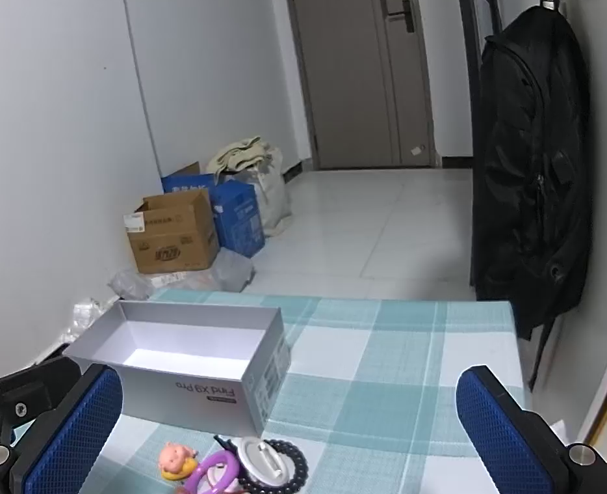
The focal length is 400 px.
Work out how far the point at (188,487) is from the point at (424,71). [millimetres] Approximately 2458 mm
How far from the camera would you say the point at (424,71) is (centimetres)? Approximately 219.6 cm
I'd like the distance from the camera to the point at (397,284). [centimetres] Approximately 126.0 cm
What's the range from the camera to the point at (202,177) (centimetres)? Approximately 139.8 cm
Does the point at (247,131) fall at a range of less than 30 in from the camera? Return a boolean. False
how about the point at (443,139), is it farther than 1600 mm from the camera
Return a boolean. True
